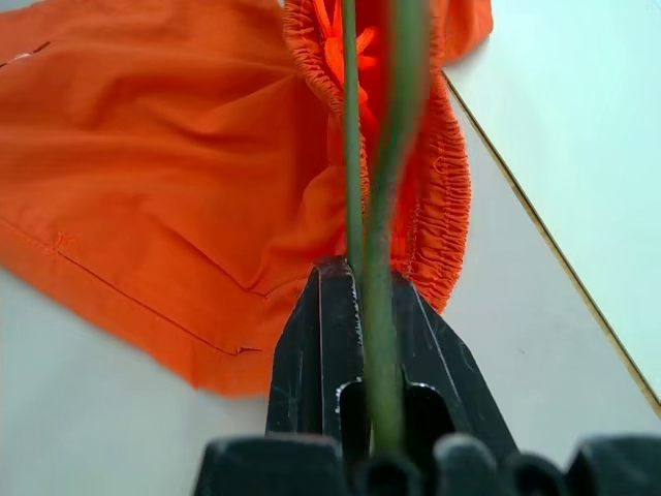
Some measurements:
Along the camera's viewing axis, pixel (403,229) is 4.9 in out.
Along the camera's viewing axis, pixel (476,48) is 13.5 in out.
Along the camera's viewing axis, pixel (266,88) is 9.2 in out.
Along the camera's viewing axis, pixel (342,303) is 2.8 in out.
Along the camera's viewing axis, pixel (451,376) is 2.4 in out.
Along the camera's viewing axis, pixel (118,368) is 7.4 in out.
